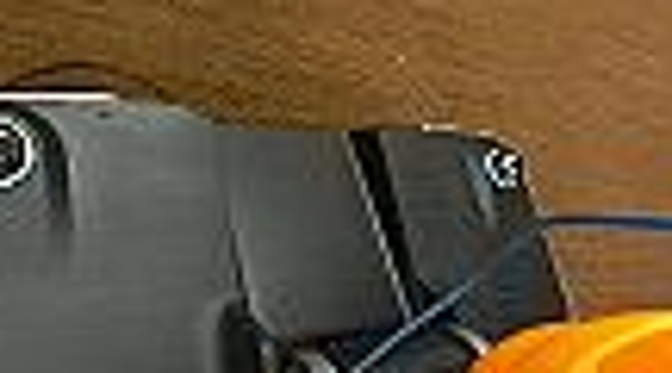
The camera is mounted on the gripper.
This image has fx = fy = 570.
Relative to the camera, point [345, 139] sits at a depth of 0.672 m.
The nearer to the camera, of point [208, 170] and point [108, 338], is point [108, 338].
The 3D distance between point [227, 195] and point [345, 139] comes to 0.176 m.
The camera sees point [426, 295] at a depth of 0.586 m.
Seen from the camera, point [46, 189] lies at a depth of 0.442 m.
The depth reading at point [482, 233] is 0.656 m.
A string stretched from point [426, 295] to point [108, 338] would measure 0.310 m.
